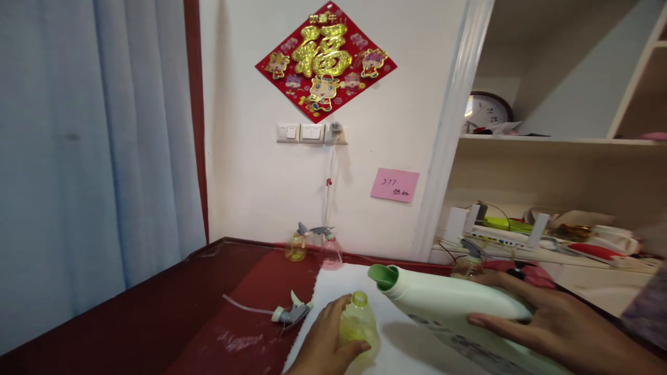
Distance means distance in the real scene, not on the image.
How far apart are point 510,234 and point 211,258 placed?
1204 mm

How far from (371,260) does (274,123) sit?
0.741 metres

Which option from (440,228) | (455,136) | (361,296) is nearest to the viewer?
(361,296)

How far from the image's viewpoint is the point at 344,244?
2.105ft

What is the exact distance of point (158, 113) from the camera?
0.420m

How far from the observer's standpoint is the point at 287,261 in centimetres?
57.3

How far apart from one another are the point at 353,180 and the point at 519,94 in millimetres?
948

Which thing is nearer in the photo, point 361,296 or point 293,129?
point 361,296

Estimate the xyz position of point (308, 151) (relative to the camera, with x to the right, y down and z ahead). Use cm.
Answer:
(-6.8, -16.7, 57.8)

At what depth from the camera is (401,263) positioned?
598 millimetres

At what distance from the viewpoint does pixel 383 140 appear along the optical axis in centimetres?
55.1

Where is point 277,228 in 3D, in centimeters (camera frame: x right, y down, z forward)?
(-20.4, 22.0, 65.6)

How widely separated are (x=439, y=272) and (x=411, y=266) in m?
0.098

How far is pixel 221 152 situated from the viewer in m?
0.624

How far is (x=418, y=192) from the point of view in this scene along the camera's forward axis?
0.565 m

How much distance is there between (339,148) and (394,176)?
0.228m

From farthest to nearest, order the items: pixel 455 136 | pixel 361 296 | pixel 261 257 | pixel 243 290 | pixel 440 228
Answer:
pixel 440 228, pixel 261 257, pixel 455 136, pixel 243 290, pixel 361 296

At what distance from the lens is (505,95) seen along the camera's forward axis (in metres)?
1.148

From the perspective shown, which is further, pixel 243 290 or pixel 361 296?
pixel 243 290

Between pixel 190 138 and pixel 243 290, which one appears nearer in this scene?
pixel 243 290

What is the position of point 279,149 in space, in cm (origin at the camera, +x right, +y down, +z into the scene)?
(-17.6, -18.0, 59.1)

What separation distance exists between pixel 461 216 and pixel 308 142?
2.153 feet

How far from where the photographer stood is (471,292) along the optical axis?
0.218 m
